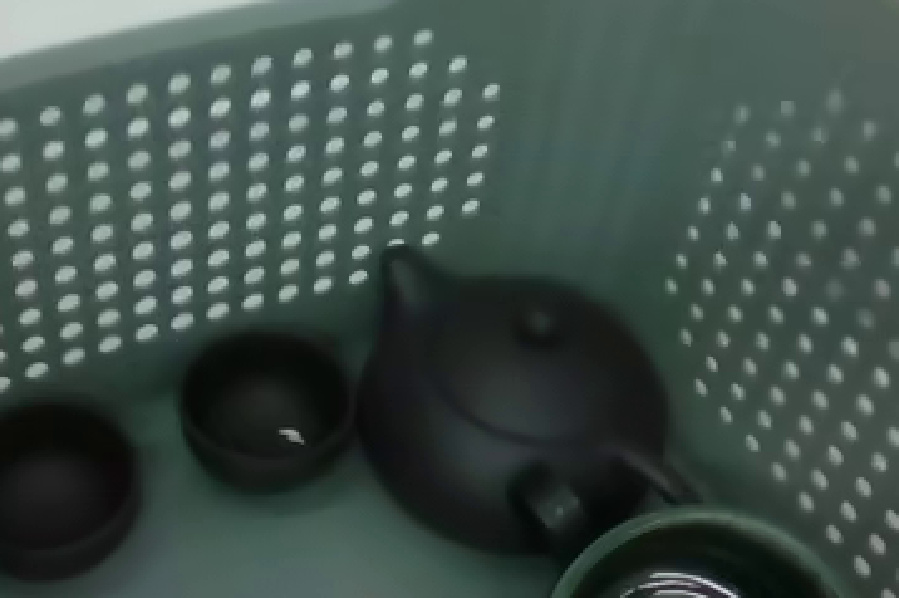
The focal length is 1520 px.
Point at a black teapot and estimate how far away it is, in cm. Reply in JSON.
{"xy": [516, 405], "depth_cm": 36.9}
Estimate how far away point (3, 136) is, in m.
0.327
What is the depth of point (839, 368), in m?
0.335
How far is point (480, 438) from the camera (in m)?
0.366
